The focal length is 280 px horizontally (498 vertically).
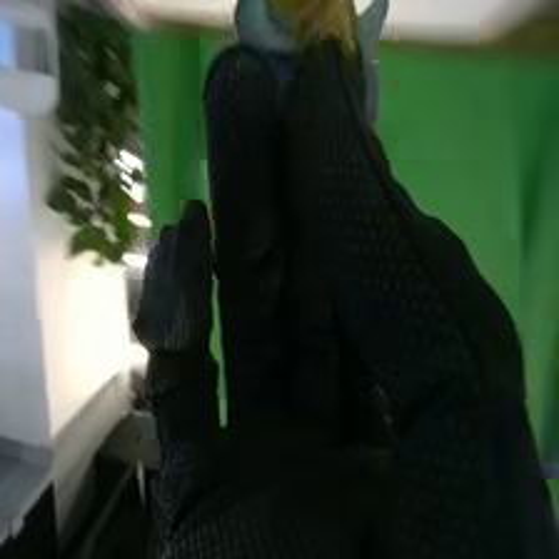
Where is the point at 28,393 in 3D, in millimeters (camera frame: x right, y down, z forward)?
(-2159, 556, 2382)

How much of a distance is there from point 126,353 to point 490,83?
3.50 metres

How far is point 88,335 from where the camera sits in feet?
8.95

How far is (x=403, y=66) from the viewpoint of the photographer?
1.06 metres

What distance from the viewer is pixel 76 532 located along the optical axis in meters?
2.76

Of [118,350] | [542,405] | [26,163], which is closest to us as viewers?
[542,405]

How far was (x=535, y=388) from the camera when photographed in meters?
1.16

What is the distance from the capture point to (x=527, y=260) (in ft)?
3.66

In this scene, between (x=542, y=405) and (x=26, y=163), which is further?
(x=26, y=163)

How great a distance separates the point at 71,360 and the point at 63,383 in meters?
0.12

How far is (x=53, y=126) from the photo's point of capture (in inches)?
88.80

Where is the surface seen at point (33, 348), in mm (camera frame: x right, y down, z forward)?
(-2061, 331, 2318)

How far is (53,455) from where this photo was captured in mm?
2487

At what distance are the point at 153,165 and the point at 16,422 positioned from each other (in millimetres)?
2361

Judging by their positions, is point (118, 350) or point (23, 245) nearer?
point (23, 245)

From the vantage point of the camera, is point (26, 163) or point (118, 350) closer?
point (26, 163)

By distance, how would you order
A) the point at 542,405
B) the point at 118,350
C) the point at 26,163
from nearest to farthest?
the point at 542,405
the point at 26,163
the point at 118,350

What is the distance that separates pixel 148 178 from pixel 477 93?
4.338ft

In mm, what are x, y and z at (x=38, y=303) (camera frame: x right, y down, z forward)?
(-1969, 118, 2259)

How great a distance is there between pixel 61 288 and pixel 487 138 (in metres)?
3.06

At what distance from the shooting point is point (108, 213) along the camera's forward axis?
2.52 m

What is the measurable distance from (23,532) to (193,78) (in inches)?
105.19

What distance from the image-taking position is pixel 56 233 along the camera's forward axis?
2.35m
